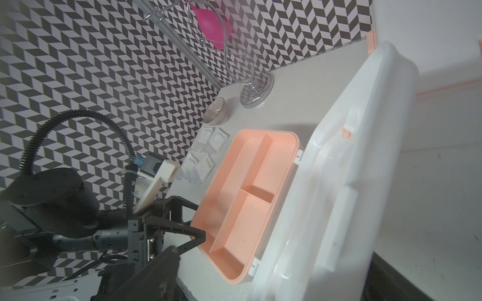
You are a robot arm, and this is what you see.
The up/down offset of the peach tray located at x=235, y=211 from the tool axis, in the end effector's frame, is 0.129 m down.
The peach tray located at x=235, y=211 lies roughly 0.211 m from the fingertips.
